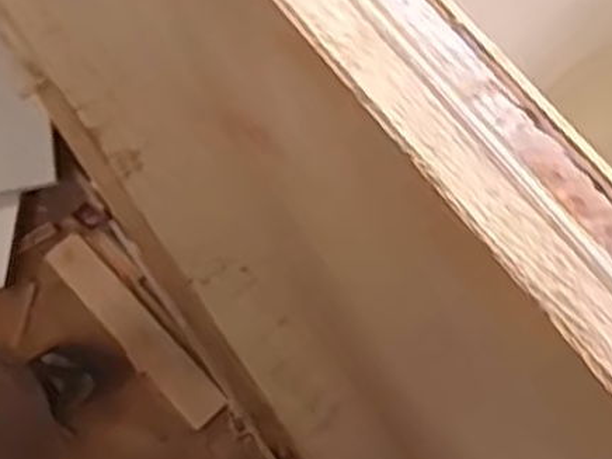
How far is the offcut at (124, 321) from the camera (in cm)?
138.9
